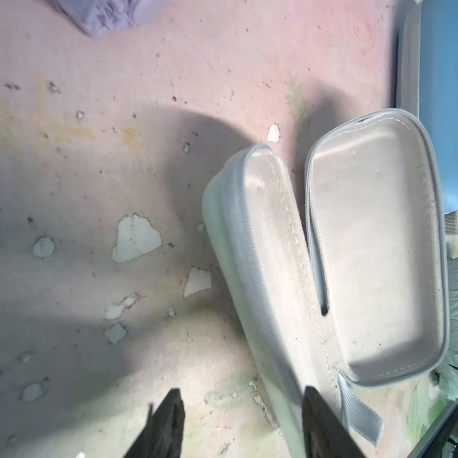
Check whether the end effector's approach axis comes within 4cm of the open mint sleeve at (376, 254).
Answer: No.
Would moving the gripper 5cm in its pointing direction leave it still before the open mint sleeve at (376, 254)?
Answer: Yes.
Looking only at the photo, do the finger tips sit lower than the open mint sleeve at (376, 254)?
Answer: Yes.
